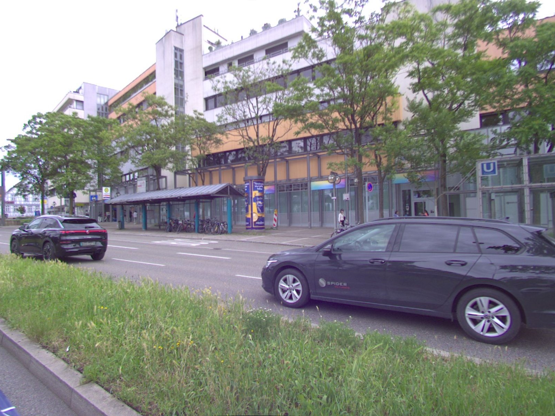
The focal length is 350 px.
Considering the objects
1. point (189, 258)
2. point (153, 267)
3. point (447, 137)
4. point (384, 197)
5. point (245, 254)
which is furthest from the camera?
point (384, 197)

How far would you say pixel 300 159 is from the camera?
32.8 m

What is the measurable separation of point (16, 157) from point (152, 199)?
1899cm

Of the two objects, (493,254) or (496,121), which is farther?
(496,121)

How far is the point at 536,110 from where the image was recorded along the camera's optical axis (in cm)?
1487

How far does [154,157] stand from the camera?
2992cm

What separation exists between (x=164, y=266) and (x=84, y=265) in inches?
98.9

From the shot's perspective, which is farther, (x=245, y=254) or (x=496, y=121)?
(x=496, y=121)

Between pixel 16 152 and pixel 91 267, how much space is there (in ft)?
109

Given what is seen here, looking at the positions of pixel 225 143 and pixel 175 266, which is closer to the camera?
pixel 175 266

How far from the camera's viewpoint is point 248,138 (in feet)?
96.8

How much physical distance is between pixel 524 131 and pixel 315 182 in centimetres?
1691

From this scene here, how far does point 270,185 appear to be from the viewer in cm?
3193

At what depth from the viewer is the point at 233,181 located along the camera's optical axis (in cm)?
3708

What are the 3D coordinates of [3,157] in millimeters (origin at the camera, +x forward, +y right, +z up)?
(33469, -27884, 4973)

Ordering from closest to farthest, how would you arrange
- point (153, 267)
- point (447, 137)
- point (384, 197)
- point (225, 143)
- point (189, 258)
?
1. point (153, 267)
2. point (189, 258)
3. point (447, 137)
4. point (384, 197)
5. point (225, 143)

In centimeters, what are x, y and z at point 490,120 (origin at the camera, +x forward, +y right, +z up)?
(3104, 1824, 730)

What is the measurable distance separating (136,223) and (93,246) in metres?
34.9

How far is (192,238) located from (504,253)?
21.5 m

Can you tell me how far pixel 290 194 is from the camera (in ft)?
111

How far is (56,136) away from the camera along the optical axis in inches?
1332

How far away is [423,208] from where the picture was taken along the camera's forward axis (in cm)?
2752

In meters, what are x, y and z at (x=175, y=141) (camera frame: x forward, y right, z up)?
(33.83, -10.20, 6.47)
